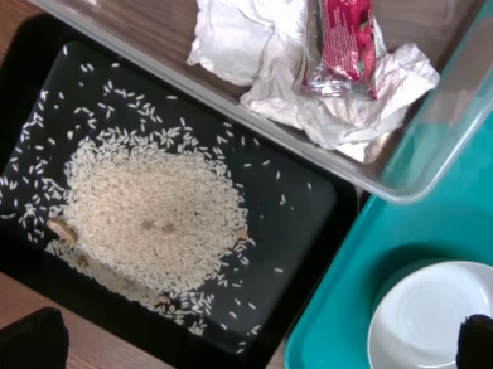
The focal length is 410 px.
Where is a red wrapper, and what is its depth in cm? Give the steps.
Pixel: (337, 69)
Opposite edges: (307, 28), (373, 28)
Apparent size = 373 - 307 = 66 px
Real size: about 4.4 cm
Distance = focal length * real size / apparent size = 410 * 4.4 / 66 = 27.3 cm
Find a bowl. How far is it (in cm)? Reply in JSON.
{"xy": [455, 290], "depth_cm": 32.2}
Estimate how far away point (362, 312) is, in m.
0.331
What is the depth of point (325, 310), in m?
0.332
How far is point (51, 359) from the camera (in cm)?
8.9
